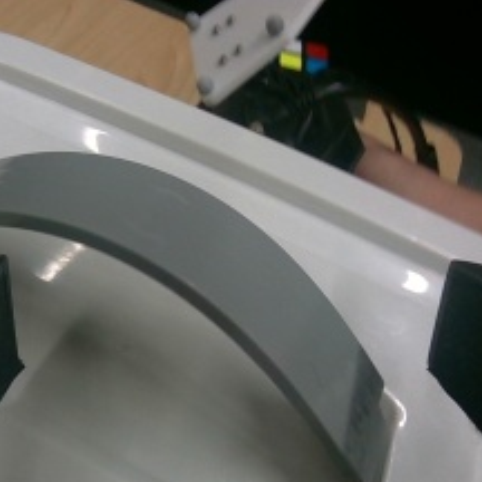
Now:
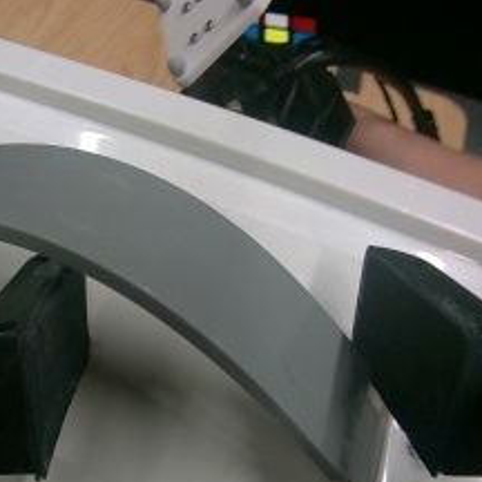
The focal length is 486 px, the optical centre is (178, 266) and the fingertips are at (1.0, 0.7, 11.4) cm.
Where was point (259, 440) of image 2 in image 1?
[275, 436]
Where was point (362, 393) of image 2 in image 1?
[372, 399]
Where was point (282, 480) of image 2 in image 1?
[290, 473]
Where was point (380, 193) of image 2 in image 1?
[391, 219]
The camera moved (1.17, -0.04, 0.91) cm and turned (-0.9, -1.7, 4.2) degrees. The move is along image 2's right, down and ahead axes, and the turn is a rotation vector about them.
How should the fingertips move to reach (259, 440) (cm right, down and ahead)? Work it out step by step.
In image 1: (275, 436)
Lens distortion: small
With the camera's turn undone = (275, 436) rotated by (0.9, 1.7, -4.2) degrees = (301, 421)
Disparity in x = 301 - 259 = 42 px
Pixels from centre = 301 - 178 = 123 px
Depth = (focal length * move right - pixels from centre * move ahead) / disparity = (486 * 1.17 - 123 * 0.91) / 42 = (568.62 - 111.93) / 42 = 456.69 / 42 = 10.9 cm
Right of the camera = (x - centre x) * depth / focal length = (259 - 178) * 10.9 / 486 = 1.8 cm
Down from the camera = (y - centre y) * depth / focal length = (440 - 266) * 10.9 / 486 = 3.9 cm
From the fingertips = (right, down, depth) - fingertips = (1.8, 3.9, 10.9) - (1.0, 0.7, 11.4) = (0.8, 3.2, -0.5) cm
Would closing now pinch that exact spot? no
